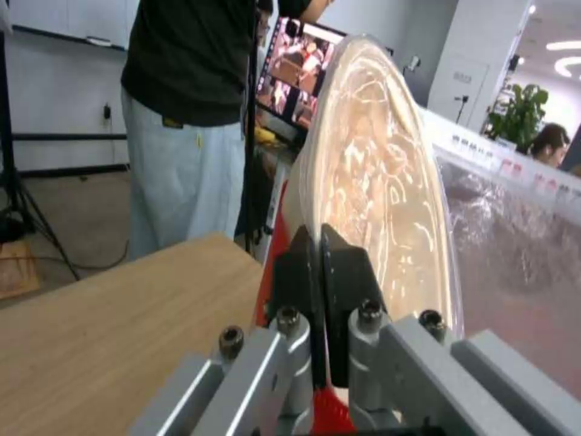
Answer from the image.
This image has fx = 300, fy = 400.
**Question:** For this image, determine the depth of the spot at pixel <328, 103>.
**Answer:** 16.3 centimeters

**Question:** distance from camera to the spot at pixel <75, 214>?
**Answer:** 192.7 centimeters

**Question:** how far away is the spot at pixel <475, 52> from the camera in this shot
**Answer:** 411.5 centimeters

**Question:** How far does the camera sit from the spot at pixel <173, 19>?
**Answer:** 66.6 centimeters

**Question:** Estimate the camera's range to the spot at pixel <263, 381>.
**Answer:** 7.8 centimeters

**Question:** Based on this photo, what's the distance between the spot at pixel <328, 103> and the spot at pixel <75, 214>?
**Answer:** 227.4 centimeters

